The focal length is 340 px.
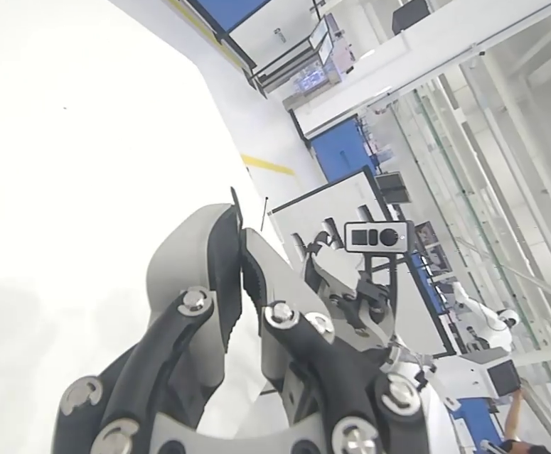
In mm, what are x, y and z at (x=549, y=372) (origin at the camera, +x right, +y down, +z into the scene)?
(3689, 1970, 4675)

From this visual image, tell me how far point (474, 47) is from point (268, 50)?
204.0 centimetres

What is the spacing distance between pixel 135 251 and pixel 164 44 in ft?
1.41

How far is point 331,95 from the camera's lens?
3908mm

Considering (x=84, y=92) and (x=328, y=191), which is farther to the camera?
(x=328, y=191)

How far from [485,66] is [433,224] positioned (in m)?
2.33

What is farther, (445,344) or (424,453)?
(445,344)

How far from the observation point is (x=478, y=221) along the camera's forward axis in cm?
537.6

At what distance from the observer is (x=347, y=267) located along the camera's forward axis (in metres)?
0.25

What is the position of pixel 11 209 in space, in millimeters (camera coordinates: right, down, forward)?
(-187, -12, 206)

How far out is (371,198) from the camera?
3.645ft

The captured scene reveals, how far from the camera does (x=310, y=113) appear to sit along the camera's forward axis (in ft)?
13.28

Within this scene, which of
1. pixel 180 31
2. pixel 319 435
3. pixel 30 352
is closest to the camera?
pixel 319 435

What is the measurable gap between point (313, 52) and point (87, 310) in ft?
12.08

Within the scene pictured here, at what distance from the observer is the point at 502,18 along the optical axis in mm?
3220

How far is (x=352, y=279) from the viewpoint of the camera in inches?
9.83

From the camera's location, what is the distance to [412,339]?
112.2 centimetres

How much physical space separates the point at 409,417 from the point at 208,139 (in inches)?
22.05

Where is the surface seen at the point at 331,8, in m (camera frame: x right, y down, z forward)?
(0.728, -2.910, 4.370)

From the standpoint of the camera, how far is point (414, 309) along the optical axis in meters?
1.11

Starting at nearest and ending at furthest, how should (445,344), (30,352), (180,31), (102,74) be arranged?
(30,352)
(102,74)
(445,344)
(180,31)

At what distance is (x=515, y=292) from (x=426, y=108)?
3.12 meters

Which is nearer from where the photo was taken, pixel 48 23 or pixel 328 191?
pixel 48 23
